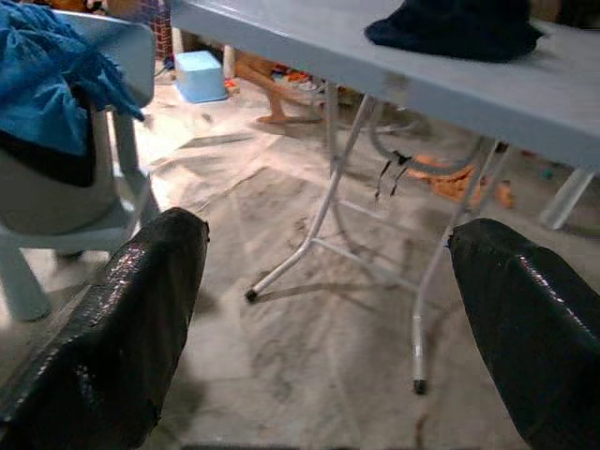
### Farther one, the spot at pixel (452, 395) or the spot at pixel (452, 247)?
the spot at pixel (452, 395)

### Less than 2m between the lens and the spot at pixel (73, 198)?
yes

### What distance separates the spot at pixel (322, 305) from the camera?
1.066m

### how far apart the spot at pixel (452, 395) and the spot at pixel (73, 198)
0.961m

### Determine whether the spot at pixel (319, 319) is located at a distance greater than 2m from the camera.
no

